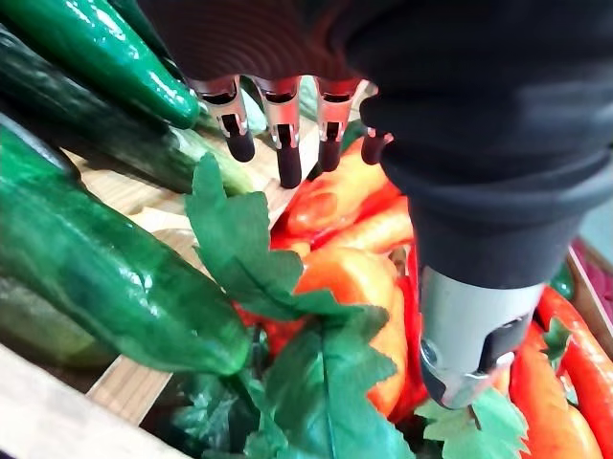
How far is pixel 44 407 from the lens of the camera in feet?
0.260

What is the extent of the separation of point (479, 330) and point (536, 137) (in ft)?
0.159

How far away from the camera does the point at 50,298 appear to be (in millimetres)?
103

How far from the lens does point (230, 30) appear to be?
6.6 centimetres

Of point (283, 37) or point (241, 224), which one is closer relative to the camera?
point (283, 37)

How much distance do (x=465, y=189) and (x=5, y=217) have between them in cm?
14.1

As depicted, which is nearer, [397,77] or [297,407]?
[397,77]

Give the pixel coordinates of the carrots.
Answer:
(346, 288)

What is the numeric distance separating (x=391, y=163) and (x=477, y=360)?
0.191ft

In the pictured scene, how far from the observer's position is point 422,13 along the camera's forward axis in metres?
0.044

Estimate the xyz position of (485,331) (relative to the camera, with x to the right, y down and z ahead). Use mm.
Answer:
(43, 24, 73)

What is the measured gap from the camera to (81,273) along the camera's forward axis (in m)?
0.098

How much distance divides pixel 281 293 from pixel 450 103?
0.308 feet

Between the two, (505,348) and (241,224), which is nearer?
(505,348)

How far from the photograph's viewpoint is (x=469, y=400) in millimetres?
90

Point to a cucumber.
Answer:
[116,277]

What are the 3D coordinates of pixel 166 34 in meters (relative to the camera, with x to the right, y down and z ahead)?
(-0.037, -0.050, 0.072)

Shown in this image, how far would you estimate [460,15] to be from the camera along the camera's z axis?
4.1 cm

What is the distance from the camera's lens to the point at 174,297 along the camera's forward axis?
10.2 cm
